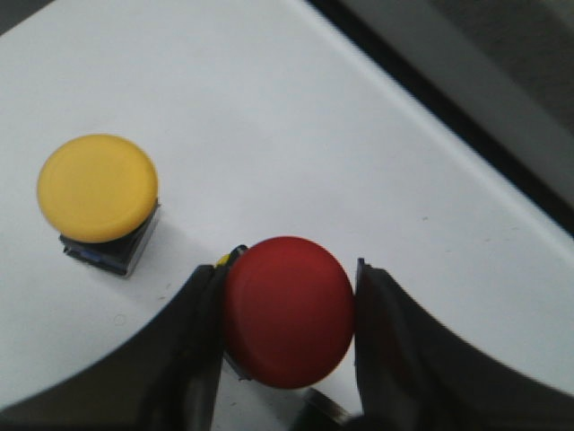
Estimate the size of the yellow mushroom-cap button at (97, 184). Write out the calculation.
Real span: about 3.8 cm
Edges: (97, 134), (97, 242)
Apparent span = 242 - 134 = 108 px
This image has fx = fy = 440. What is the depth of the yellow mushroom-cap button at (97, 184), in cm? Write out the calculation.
Distance = focal length * real span / apparent span = 440 * 3.8 / 108 = 15.5 cm
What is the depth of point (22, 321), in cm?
19.7
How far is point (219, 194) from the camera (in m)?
0.239
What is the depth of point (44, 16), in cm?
24.3
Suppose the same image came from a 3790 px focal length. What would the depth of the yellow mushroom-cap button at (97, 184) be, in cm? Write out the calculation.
Distance = focal length * real span / apparent span = 3790 * 3.8 / 108 = 133.4 cm
